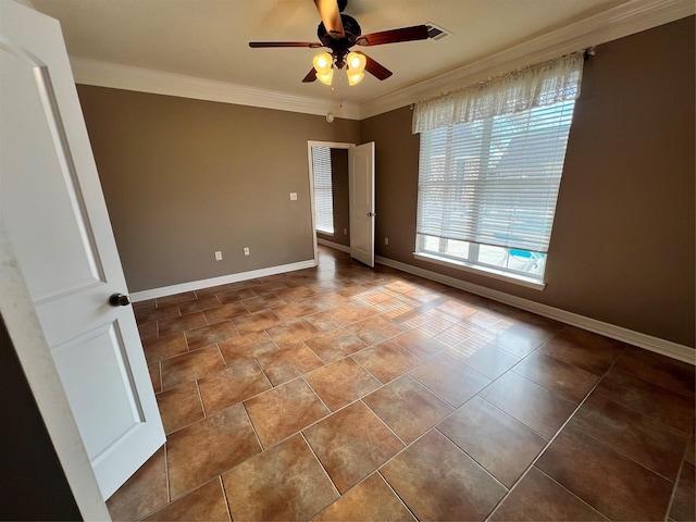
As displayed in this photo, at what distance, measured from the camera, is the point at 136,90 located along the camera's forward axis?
120 inches

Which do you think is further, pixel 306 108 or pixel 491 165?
pixel 306 108

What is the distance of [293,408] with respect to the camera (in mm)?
1727

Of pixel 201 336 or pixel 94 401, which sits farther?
pixel 201 336

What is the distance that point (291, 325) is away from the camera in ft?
8.98

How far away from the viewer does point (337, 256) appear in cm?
545

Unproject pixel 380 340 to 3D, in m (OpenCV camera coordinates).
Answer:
(0.29, 0.72, 2.45)

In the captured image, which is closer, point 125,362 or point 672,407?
point 125,362

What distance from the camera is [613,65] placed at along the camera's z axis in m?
2.16

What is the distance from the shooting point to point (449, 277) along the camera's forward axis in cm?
375

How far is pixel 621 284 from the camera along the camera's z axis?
2355mm

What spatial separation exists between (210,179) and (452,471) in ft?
12.7

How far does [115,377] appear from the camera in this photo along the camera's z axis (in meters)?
1.25

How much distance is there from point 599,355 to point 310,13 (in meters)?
3.50

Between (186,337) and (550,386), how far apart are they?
2.98 meters

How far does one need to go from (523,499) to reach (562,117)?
2.89 meters

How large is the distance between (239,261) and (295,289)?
41.1 inches

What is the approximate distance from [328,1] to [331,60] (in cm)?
49

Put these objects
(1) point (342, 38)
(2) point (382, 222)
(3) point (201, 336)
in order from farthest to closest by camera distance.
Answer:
(2) point (382, 222), (3) point (201, 336), (1) point (342, 38)

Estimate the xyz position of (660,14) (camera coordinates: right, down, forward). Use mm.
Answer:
(2192, -1727, 1914)

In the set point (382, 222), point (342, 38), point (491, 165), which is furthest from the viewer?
point (382, 222)

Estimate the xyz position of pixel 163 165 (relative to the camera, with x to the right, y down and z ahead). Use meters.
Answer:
(-2.24, -1.16, 3.32)

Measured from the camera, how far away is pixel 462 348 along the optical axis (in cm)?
232
